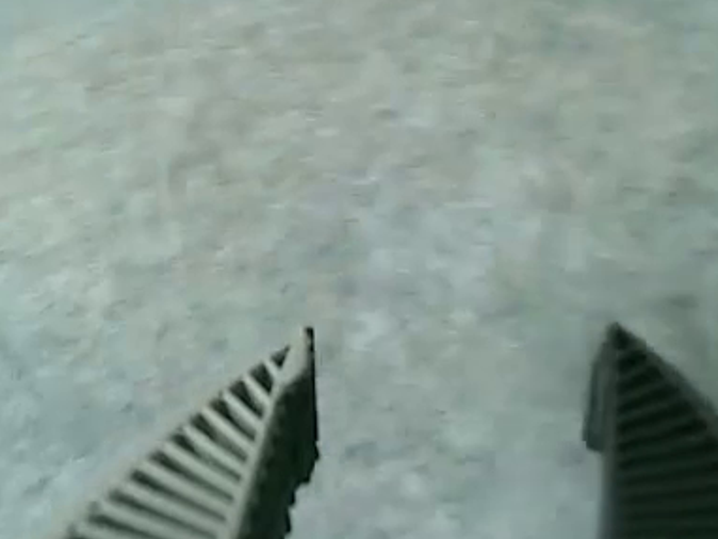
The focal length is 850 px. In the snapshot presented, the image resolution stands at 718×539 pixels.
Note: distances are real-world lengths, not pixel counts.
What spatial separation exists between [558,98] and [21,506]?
0.611 feet

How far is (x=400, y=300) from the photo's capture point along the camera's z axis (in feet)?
0.733

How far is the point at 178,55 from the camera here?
10.83 inches

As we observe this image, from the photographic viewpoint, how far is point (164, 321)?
0.248 m

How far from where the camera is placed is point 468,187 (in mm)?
224

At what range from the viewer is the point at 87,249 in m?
0.266

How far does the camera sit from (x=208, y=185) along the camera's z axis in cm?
25.5

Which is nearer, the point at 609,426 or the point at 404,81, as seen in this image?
the point at 609,426

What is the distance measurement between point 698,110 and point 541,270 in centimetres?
5.6

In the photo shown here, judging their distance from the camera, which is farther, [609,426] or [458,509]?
[458,509]

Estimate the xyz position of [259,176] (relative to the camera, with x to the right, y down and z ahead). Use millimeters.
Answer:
(-29, -27, 250)

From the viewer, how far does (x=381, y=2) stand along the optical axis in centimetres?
25.2

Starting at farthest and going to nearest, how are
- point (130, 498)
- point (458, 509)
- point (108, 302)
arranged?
point (108, 302), point (458, 509), point (130, 498)

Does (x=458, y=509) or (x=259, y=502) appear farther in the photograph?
(x=458, y=509)

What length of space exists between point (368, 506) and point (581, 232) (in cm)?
8.5

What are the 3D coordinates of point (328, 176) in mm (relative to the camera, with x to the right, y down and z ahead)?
(-9, -27, 241)

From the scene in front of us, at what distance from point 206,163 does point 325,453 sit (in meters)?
0.095

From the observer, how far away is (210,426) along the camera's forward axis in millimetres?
105

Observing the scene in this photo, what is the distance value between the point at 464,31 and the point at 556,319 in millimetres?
88

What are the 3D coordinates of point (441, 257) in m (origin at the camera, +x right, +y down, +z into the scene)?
(0.022, -0.003, 0.222)

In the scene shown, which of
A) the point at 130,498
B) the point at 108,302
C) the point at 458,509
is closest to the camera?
the point at 130,498

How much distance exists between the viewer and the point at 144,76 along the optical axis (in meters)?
0.278

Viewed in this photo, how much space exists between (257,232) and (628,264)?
0.339 feet
